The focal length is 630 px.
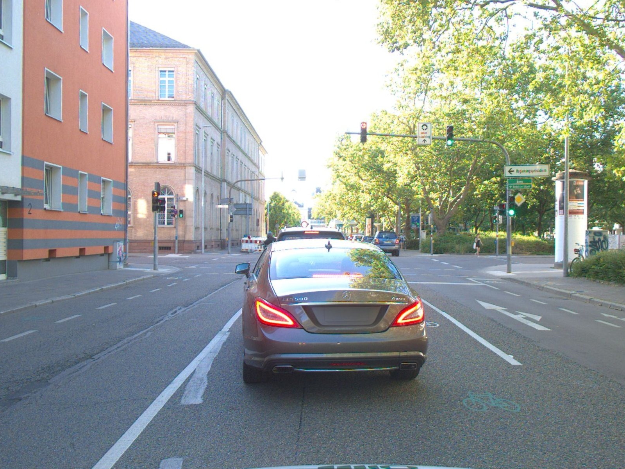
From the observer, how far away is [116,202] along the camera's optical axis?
26215 millimetres

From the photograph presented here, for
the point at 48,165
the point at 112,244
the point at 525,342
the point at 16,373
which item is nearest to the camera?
the point at 16,373

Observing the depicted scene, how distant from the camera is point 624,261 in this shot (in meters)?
19.0

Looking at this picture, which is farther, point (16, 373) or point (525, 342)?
point (525, 342)

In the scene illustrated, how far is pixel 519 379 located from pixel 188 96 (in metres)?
40.7

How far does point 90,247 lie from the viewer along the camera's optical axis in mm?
23289

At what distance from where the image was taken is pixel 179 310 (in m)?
13.1

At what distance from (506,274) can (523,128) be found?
970 inches

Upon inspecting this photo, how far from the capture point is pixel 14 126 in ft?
57.8

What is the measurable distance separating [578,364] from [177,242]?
38.7 meters

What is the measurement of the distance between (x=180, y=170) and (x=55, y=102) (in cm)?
2380

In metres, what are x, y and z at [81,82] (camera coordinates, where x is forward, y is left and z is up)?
(22.33, 8.06, 5.05)

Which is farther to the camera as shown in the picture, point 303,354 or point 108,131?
point 108,131

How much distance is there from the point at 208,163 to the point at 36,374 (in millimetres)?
43735

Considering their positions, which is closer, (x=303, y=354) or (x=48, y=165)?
(x=303, y=354)

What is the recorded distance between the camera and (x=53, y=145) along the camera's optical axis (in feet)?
65.8

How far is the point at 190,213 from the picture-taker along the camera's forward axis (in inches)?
1747

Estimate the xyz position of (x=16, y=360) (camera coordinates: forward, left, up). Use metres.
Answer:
(8.02, 3.69, -1.51)

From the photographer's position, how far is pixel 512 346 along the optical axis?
8834 millimetres

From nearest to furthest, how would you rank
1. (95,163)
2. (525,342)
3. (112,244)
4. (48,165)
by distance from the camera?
(525,342), (48,165), (95,163), (112,244)

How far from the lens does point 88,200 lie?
2301 centimetres

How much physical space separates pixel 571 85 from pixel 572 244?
31.2 feet

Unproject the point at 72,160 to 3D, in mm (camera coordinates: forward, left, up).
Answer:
(21523, 8069, 2393)
